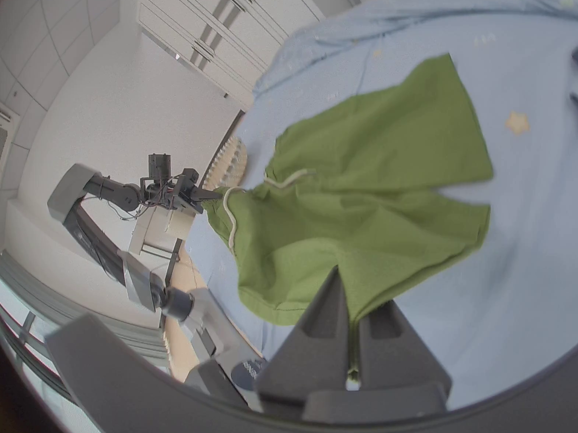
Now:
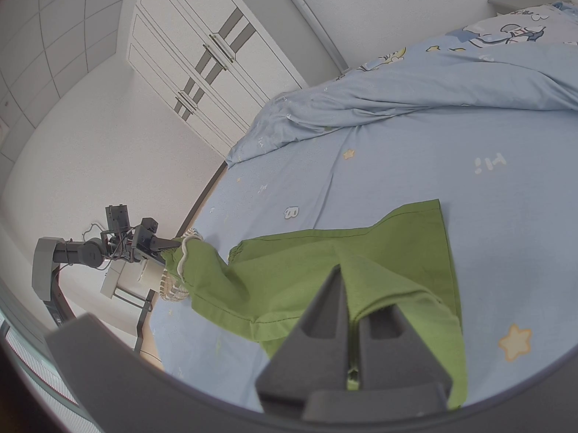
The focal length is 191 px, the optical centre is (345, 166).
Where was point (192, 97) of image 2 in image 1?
[209, 43]
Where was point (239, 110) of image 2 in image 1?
[258, 50]
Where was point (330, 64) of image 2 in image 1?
[346, 4]
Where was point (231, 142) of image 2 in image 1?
[249, 85]
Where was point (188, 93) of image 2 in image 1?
[205, 41]
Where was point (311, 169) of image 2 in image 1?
[344, 68]
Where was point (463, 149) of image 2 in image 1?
[466, 34]
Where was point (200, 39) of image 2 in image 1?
out of view
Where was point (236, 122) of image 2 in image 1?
[255, 63]
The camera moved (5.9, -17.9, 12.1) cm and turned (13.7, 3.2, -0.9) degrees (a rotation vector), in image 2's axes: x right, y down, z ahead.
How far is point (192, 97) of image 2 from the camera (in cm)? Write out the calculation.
Match in image 1: (209, 43)
Lens distortion: too large to triangulate
Depth ~ 134.2 cm
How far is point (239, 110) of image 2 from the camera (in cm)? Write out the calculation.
Match in image 1: (258, 50)
Lens distortion: too large to triangulate
Depth ~ 135.8 cm
